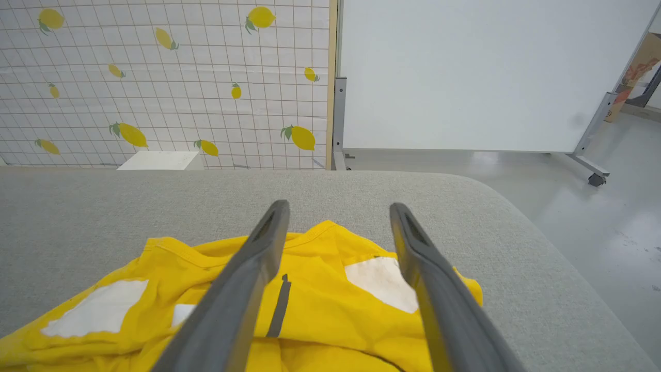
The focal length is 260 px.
Of pixel (154,269) and pixel (101,342), which lies nearer to the camera?
[A] pixel (101,342) [B] pixel (154,269)

A

For this image, determine the depth of pixel (420,17).
[A] 43.6 cm [B] 82.5 cm

B

In this picture, how far from the camera is pixel (203,69)?
[A] 332.7 cm [B] 73.6 cm [C] 156.5 cm

B

From the camera's point of view, which is nearer: pixel (172,302) or pixel (327,108)?
[A] pixel (172,302) [B] pixel (327,108)

A

How far into the scene is pixel (548,254), counting from the camera?
[A] 30.7 cm [B] 52.2 cm

A

